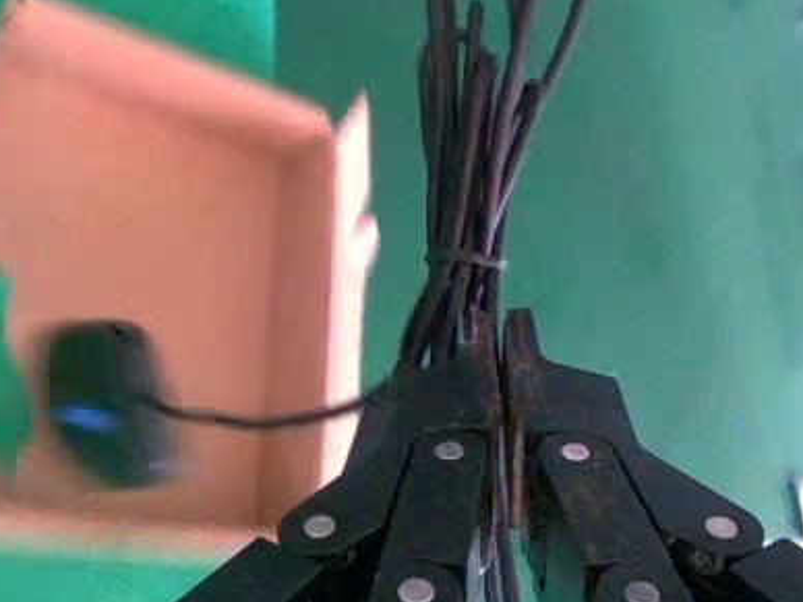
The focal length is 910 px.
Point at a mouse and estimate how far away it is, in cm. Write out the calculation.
Position in the image: (104, 387)
Edge pixels: (92, 322), (117, 487)
Apparent span = sqrt((117 - 92)^2 + (487 - 322)^2) = 167 px
Actual span: about 7.5 cm
Distance = focal length * actual span / apparent span = 910 * 7.5 / 167 = 40.9 cm
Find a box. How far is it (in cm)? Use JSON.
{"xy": [158, 207], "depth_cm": 45.1}
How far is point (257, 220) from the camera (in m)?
0.49
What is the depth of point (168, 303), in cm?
44.0
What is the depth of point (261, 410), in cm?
46.1
